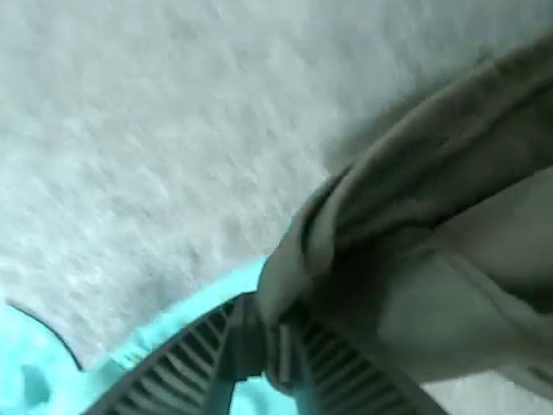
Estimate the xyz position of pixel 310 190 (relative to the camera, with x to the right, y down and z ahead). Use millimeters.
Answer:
(16, -8, 262)

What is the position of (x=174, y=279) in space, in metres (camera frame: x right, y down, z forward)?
(-0.052, 0.037, 0.284)

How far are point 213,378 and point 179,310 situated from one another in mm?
183

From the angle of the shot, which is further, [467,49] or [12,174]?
[12,174]

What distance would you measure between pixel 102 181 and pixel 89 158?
0.045ft

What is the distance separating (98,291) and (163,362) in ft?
0.670

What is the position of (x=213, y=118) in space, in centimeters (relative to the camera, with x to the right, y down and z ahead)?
(-3.1, -4.4, 27.2)

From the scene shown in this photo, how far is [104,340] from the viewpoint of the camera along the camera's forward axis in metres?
0.297

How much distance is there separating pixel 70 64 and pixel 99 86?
0.78 inches

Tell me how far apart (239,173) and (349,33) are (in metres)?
0.083

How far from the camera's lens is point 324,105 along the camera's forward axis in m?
0.257

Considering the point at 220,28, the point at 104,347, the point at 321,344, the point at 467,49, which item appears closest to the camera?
the point at 321,344

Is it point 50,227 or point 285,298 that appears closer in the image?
point 285,298

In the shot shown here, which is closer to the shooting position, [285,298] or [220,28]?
[285,298]

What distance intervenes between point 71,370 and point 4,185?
10.6cm

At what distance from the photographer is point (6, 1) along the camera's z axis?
296 millimetres

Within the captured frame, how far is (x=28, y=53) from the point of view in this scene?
11.64 inches

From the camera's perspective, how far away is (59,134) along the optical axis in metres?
0.295

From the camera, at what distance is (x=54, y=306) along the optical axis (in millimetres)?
303

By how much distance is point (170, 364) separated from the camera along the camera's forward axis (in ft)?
0.346

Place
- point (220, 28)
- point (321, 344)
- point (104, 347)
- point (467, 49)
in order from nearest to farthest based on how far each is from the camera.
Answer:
point (321, 344) → point (467, 49) → point (220, 28) → point (104, 347)

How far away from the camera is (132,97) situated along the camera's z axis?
0.283 meters

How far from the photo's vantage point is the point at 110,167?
28.9 cm
